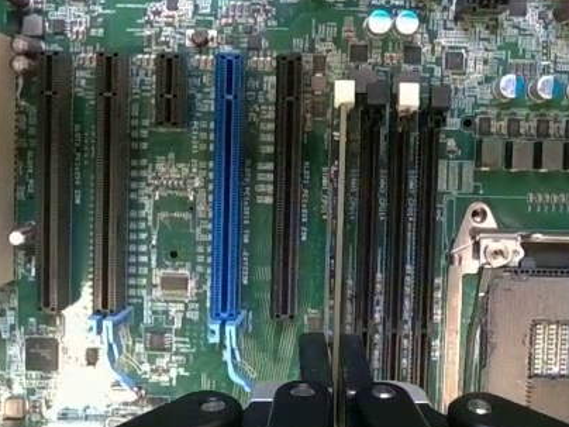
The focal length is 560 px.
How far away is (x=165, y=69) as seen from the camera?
18.4 cm

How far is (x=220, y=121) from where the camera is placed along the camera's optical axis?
0.184m

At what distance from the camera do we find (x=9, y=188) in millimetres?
191

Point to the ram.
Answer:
[340,289]

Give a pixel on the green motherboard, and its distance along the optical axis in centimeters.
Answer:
(178, 236), 19.8 centimeters

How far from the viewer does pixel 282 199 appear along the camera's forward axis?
0.193m

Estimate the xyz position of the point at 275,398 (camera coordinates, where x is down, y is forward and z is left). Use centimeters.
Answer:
(3.6, 11.0, 0.2)

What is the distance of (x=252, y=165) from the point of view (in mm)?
195

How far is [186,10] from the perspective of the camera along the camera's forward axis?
7.53 inches

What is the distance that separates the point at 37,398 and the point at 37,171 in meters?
0.082

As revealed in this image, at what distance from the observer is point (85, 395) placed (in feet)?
0.666

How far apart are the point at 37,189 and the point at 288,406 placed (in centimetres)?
13.1

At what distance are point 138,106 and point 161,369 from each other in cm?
9.4

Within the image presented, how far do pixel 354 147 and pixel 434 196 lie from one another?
0.107ft

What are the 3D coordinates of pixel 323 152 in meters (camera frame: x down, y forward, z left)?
(-0.021, 0.194, -0.014)

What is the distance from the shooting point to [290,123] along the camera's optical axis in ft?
0.623
